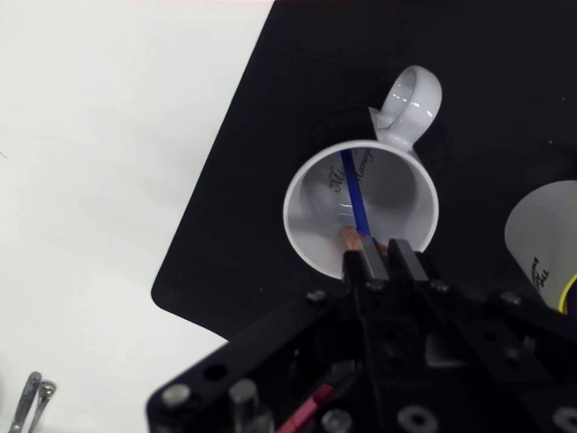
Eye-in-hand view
Based on this photo, what's the distance between the black-and-white mug @ [309, 219] and the spot at pixel [574, 88]? Answer: ~20.7 cm
Out of the black-and-white mug @ [309, 219] and the spot at pixel [122, 216], which is closer in? Answer: The black-and-white mug @ [309, 219], I think.
Give me the depth of the spot at pixel [570, 193]. Answer: The depth is 30.7 cm.
Length of the straight line joining the spot at pixel [533, 122] and the spot at pixel [570, 193]? Answer: Approximately 5.8 cm.
